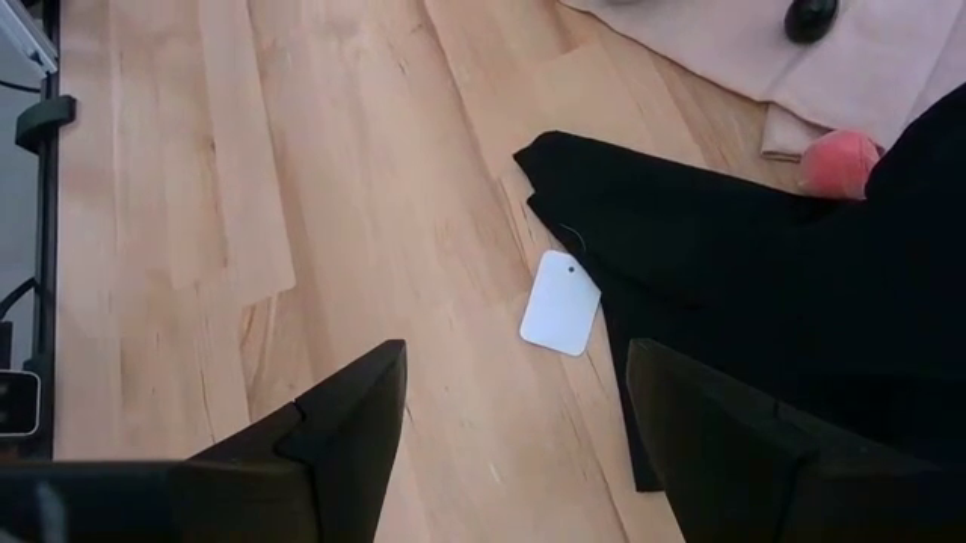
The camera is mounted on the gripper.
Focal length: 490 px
To grasp the black cloth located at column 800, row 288, the jaws have to slide right.
Along the tool axis, the small white tag sits beyond the tool tip by 148 mm.
